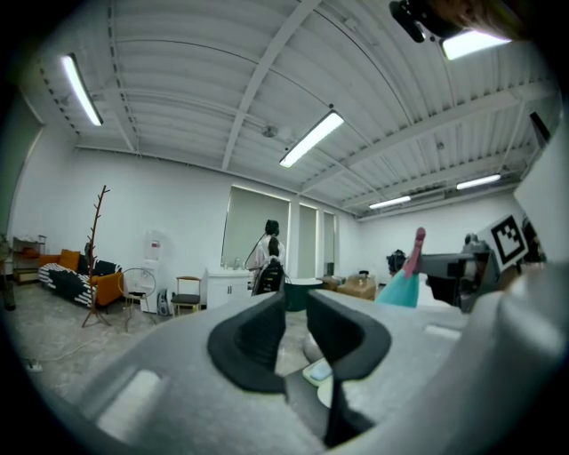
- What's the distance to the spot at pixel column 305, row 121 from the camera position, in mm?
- about 1505mm
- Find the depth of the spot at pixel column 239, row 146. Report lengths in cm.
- about 196.3cm
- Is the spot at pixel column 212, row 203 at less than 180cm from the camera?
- no
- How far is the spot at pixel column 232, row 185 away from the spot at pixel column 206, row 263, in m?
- about 1.624m
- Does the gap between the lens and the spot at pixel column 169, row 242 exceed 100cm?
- yes
